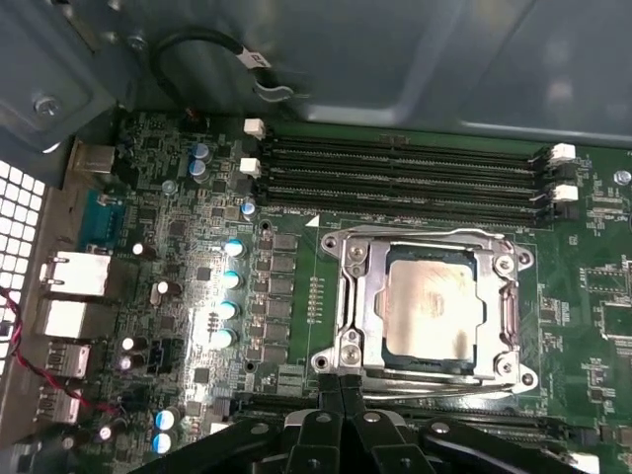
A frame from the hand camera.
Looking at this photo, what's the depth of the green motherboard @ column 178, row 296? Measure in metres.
0.183 metres

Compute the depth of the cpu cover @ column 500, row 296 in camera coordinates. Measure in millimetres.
179 millimetres

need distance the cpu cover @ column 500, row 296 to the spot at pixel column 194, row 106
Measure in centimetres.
17.4 centimetres

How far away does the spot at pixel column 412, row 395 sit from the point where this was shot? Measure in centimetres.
17.4 centimetres

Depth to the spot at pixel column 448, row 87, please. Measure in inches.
6.6 inches

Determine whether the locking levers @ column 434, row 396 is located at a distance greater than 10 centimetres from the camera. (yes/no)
Yes

